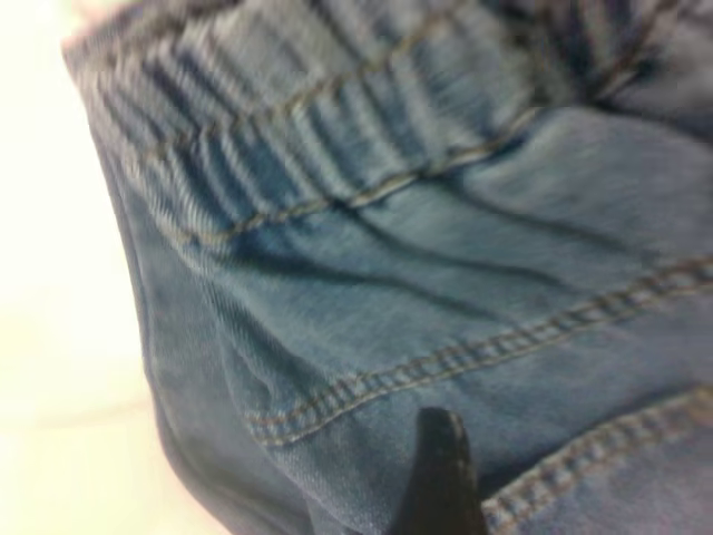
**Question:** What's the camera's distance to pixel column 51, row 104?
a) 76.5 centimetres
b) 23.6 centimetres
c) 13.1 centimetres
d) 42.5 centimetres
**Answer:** b)

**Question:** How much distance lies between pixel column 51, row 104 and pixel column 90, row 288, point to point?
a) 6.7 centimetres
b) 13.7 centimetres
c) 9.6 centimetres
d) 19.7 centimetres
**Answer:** a)

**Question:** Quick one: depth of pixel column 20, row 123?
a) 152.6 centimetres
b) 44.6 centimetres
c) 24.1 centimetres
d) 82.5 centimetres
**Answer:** c)

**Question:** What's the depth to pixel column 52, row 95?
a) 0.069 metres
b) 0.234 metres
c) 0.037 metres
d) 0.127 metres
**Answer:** b)

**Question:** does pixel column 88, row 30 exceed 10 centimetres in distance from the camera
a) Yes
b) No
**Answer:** a)

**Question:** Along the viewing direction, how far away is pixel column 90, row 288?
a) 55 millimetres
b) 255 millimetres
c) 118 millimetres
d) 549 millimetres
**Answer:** b)

